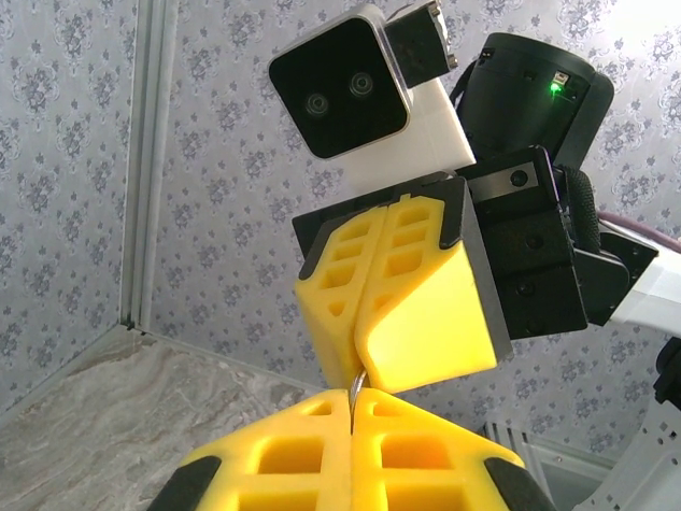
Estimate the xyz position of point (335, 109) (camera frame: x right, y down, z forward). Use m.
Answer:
(-0.002, -0.054, 0.156)

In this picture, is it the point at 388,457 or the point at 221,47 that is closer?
the point at 388,457

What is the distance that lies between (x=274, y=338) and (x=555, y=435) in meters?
0.575

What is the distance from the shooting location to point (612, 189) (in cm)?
63.0

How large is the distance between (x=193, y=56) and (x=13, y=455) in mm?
606

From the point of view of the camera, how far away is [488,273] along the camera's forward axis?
12.5 centimetres

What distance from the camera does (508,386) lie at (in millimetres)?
782

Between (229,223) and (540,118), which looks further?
(229,223)

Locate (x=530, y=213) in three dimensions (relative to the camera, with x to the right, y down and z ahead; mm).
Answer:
(69, -15, 152)

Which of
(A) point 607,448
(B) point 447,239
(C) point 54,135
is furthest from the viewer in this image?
(A) point 607,448

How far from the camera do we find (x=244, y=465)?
6.2cm

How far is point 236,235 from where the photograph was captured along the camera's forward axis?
0.764 metres

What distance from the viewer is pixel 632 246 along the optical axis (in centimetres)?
24.4

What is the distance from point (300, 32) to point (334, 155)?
0.544 m

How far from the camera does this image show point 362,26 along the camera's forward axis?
13.7 cm

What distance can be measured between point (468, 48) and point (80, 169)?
22.79 inches

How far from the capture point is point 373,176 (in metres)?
0.171

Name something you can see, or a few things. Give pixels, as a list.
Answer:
- keyring (357, 386)
